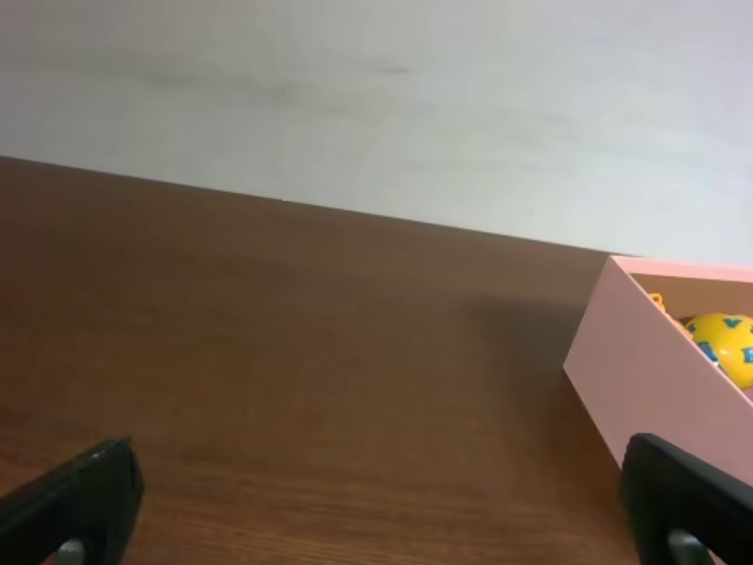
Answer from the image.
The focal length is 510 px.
gripper lateral delta to the yellow ball: Right by 242 mm
fingertip approach offset of the yellow ball: 227 mm
